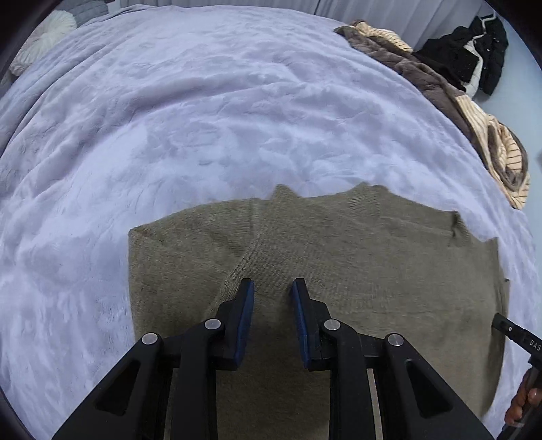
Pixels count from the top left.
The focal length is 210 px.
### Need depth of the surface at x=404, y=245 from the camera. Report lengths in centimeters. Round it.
15 cm

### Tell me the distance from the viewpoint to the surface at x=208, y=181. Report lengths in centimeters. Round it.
15 cm

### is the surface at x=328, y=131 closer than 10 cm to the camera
nope

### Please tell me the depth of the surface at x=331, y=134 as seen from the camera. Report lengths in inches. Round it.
7 in

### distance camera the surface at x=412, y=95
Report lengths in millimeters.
266 mm

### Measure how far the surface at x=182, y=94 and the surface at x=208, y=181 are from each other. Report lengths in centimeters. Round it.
13 cm

